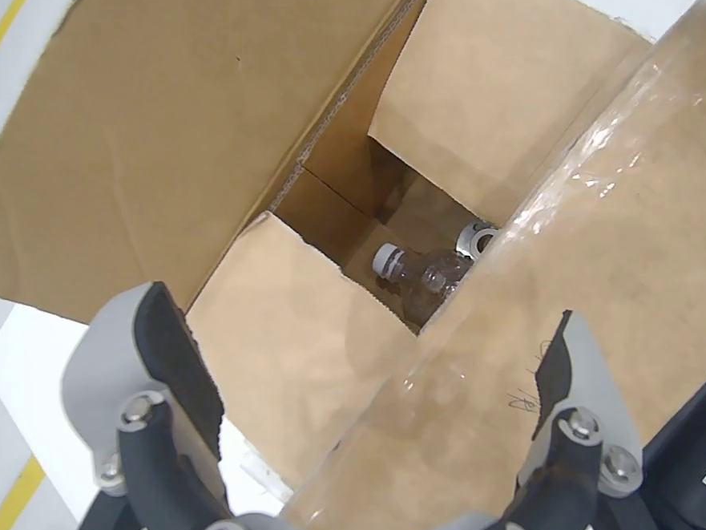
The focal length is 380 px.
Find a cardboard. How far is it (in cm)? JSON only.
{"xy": [680, 213], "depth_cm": 16.0}
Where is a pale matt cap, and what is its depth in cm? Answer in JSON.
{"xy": [388, 252], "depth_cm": 35.0}
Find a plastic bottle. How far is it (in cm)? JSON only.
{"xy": [427, 278], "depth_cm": 32.8}
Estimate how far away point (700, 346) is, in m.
0.157
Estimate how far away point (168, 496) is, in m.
0.065
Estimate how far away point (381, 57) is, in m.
0.226
